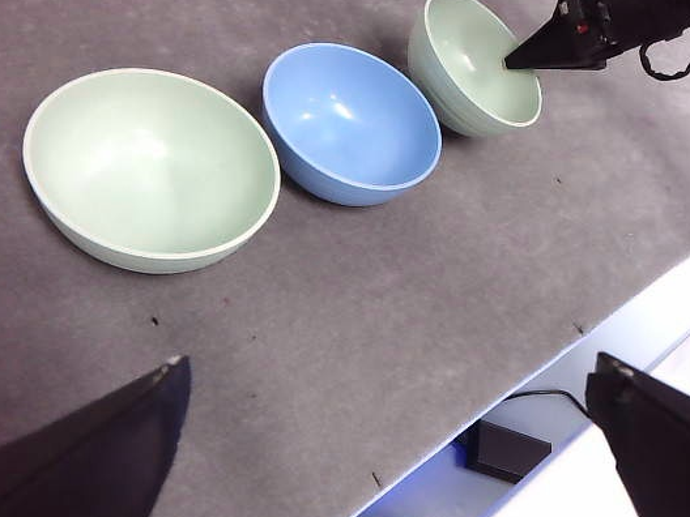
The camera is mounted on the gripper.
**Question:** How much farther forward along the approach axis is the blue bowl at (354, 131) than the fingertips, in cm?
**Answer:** Approximately 38.4 cm.

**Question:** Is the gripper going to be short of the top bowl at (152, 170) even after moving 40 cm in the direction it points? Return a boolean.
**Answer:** False

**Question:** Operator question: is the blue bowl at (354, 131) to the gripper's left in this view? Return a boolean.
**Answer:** True

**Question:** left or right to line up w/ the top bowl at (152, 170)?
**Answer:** Left, that's it.

